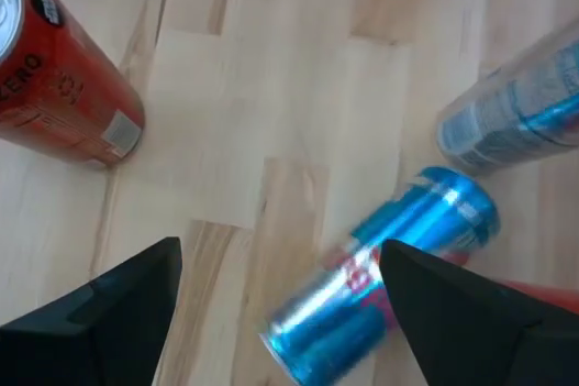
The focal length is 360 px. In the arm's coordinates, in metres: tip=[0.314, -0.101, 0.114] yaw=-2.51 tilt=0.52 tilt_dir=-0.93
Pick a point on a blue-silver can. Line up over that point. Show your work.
Blue-silver can: at (531, 111)
Going straight down, the gripper lands at: (266, 252)
Offset right in the image ≈ 0.112 m
Offset up in the image ≈ 0.060 m
Image right, in the arm's axes = (cos(yaw), sin(yaw)) = (cos(-2.51), sin(-2.51)) = (-0.807, -0.590)
Image up, in the arm's axes = (-sin(yaw), cos(yaw)) = (0.590, -0.807)
Move = offset right × image right + offset up × image up = 0.112 × (-0.807, -0.590) + 0.060 × (0.590, -0.807) = (-0.055, -0.115) m
Goal = tip + move = (0.314, -0.101) + (-0.055, -0.115) = (0.259, -0.216) m
Distance to move = √((-0.055)² + (-0.115)²) = 0.127 m
Lined up before moving (within 0.02 m)? 0.127 ≥ 0.02, so no
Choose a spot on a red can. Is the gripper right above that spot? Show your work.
Red can: at (15, 79)
Going straight down, the gripper lands at: (266, 252)
Offset right in the image ≈ -0.093 m
Offset up in the image ≈ 0.061 m
Image right, in the arm's axes = (cos(yaw), sin(yaw)) = (cos(-2.51), sin(-2.51)) = (-0.807, -0.590)
Image up, in the arm's axes = (-sin(yaw), cos(yaw)) = (0.590, -0.807)
Move = offset right × image right + offset up × image up = -0.093 × (-0.807, -0.590) + 0.061 × (0.590, -0.807) = (0.111, 0.006) m
Goal = tip + move = (0.314, -0.101) + (0.111, 0.006) = (0.425, -0.095) m
Distance to move = √(0.111² + 0.006²) = 0.111 m
Lined up (within 0.02 m)? 0.111 ≥ 0.02, so no
